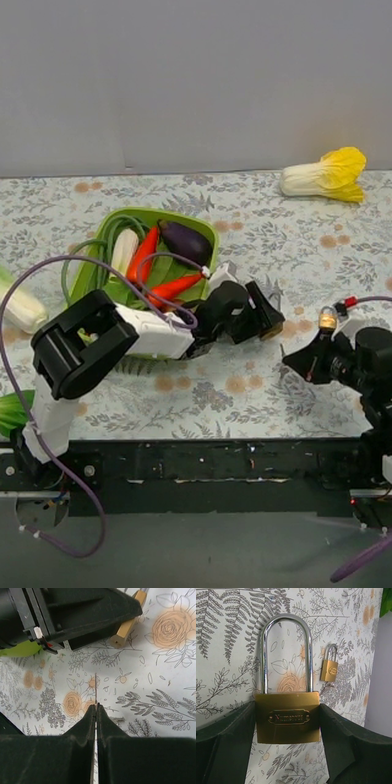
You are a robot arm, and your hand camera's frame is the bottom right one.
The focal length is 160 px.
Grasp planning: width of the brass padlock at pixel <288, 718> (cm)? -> 4.6
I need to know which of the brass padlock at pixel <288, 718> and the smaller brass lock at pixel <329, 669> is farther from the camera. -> smaller brass lock
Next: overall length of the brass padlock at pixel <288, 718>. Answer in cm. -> 11.5
